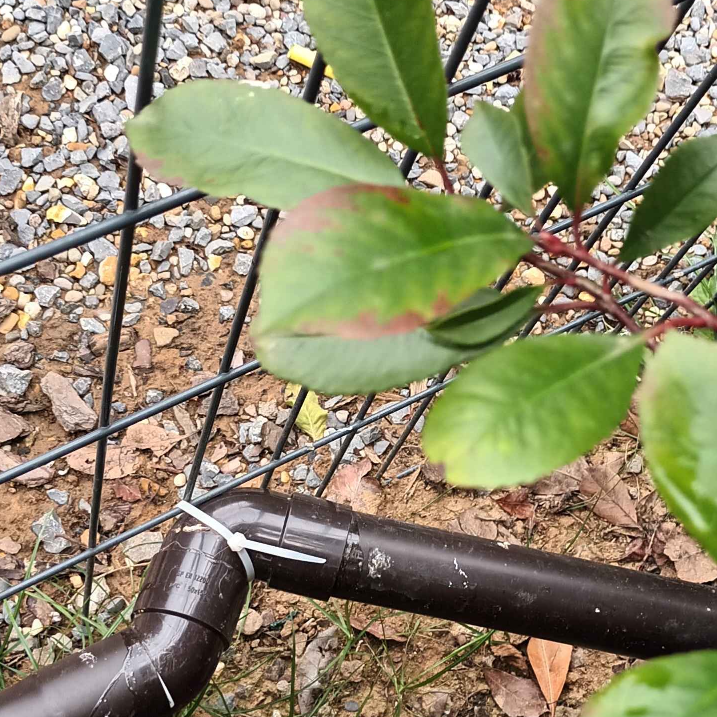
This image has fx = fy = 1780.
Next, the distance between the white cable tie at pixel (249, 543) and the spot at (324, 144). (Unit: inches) about 13.8 inches
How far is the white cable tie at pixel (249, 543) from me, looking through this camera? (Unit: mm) about 774 millimeters
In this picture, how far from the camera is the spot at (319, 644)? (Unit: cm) about 96.1 centimeters
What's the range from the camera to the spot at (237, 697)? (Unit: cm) about 93.7 centimeters
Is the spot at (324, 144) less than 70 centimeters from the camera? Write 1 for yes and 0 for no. 1
